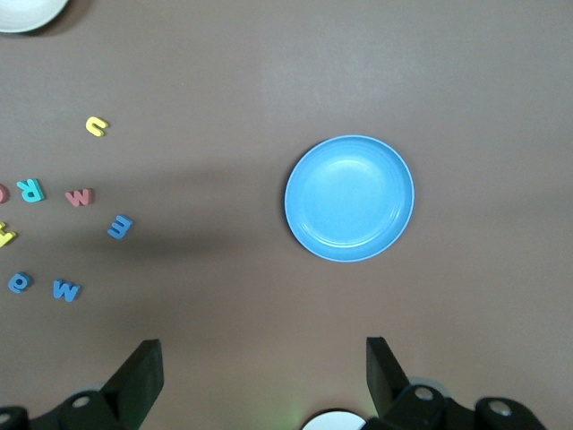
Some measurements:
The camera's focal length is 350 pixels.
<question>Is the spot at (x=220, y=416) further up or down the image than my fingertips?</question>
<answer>down</answer>
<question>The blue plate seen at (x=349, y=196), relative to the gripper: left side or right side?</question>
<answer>right</answer>
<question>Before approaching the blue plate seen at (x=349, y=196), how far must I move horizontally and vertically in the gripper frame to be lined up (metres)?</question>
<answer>right: 0.110m, up: 0.046m</answer>
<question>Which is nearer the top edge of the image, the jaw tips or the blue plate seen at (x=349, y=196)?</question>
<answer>the blue plate seen at (x=349, y=196)</answer>
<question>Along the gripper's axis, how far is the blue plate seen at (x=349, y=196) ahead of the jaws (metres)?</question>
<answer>0.386m</answer>
